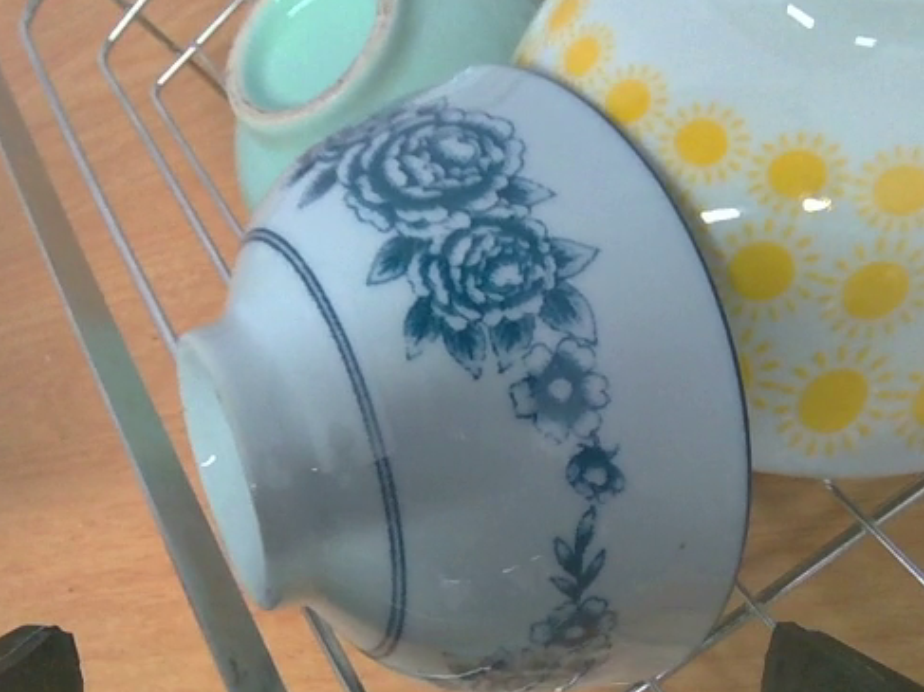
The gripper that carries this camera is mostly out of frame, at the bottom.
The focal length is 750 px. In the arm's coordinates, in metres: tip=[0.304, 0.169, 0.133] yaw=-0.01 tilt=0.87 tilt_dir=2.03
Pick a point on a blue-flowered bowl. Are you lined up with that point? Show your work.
Blue-flowered bowl: pixel (479, 431)
Going straight down, the gripper lands at: (465, 668)
Offset right in the picture ≈ 0.011 m
Offset up in the picture ≈ 0.029 m
Picture right, in the arm's axes = (cos(yaw), sin(yaw)) = (cos(-0.01), sin(-0.01)) = (1.000, -0.010)
Picture up, in the arm's axes = (-sin(yaw), cos(yaw)) = (0.010, 1.000)
Move = offset right * picture right + offset up * picture up = 0.011 * (1.000, -0.010) + 0.029 * (0.010, 1.000) = (0.011, 0.029) m
Goal = tip + move = (0.304, 0.169) + (0.011, 0.029) = (0.315, 0.198) m
Distance to move = sqrt(0.011^2 + 0.029^2) = 0.031 m
Lined up (within 0.02 m)? 0.031 >= 0.02, so no
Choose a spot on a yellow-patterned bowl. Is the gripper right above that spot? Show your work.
Yellow-patterned bowl: pixel (843, 241)
Going straight down, the gripper lands at: (465, 668)
Offset right in the picture ≈ 0.055 m
Offset up in the picture ≈ 0.055 m
Picture right, in the arm's axes = (cos(yaw), sin(yaw)) = (cos(-0.01), sin(-0.01)) = (1.000, -0.010)
Picture up, in the arm's axes = (-sin(yaw), cos(yaw)) = (0.010, 1.000)
Move = offset right * picture right + offset up * picture up = 0.055 * (1.000, -0.010) + 0.055 * (0.010, 1.000) = (0.056, 0.054) m
Goal = tip + move = (0.304, 0.169) + (0.056, 0.054) = (0.360, 0.223) m
Distance to move = sqrt(0.056^2 + 0.054^2) = 0.078 m
Lined up (within 0.02 m)? 0.078 >= 0.02, so no
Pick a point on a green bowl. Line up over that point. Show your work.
Green bowl: pixel (357, 36)
Going straight down, the gripper lands at: (465, 668)
Offset right in the picture ≈ -0.037 m
Offset up in the picture ≈ 0.146 m
Picture right, in the arm's axes = (cos(yaw), sin(yaw)) = (cos(-0.01), sin(-0.01)) = (1.000, -0.010)
Picture up, in the arm's axes = (-sin(yaw), cos(yaw)) = (0.010, 1.000)
Move = offset right * picture right + offset up * picture up = -0.037 * (1.000, -0.010) + 0.146 * (0.010, 1.000) = (-0.036, 0.146) m
Goal = tip + move = (0.304, 0.169) + (-0.036, 0.146) = (0.268, 0.315) m
Distance to move = sqrt((-0.036)^2 + 0.146^2) = 0.150 m
Lined up before the move (within 0.02 m)? 0.150 >= 0.02, so no
